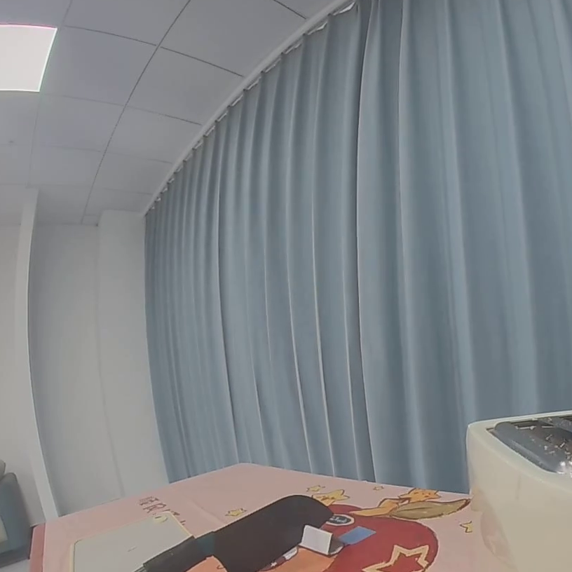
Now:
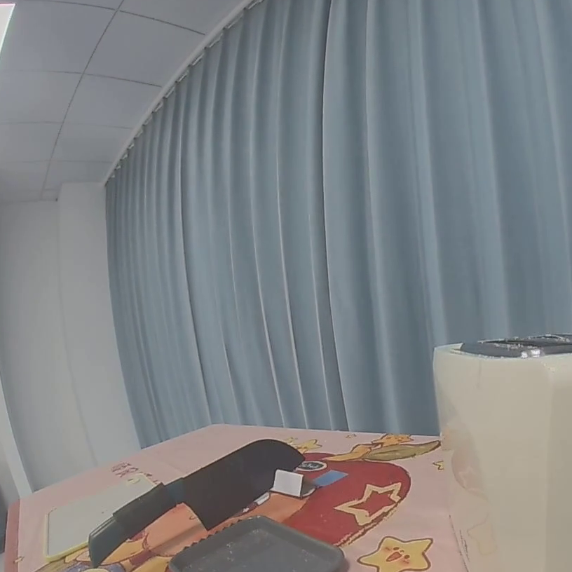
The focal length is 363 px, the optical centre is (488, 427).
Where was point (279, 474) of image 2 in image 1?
[307, 530]
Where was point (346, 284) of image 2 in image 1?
[377, 331]
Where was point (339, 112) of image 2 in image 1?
[374, 163]
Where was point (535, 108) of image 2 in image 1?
[563, 163]
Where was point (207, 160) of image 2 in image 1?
[245, 201]
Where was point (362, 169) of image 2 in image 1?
[395, 219]
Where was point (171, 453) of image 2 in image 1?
[199, 492]
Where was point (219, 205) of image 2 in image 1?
[256, 246]
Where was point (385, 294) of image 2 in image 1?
[415, 342]
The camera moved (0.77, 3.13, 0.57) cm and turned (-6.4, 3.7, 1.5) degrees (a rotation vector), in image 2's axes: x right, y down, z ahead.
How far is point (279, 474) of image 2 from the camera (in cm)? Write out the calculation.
Same point in image 1: (307, 530)
Lens distortion: too large to triangulate
Estimated depth ~ 41.0 cm
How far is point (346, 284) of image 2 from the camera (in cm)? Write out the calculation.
Same point in image 1: (377, 331)
Lens distortion: too large to triangulate
Estimated depth ~ 113.9 cm
